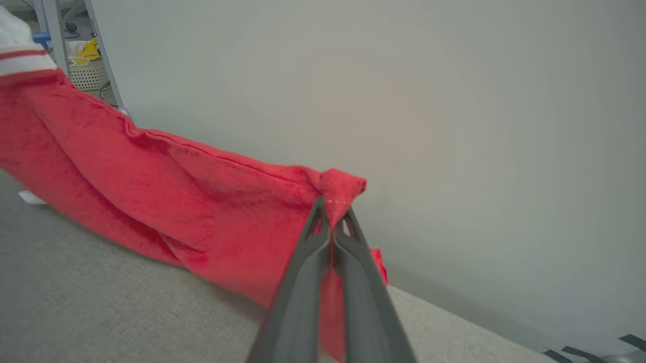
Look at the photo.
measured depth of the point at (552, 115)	25.9 centimeters
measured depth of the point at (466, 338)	24.7 centimeters
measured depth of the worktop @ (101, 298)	19.5 centimeters
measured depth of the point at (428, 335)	24.0 centimeters
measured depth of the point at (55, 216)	24.2 centimeters
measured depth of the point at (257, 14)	34.1 centimeters
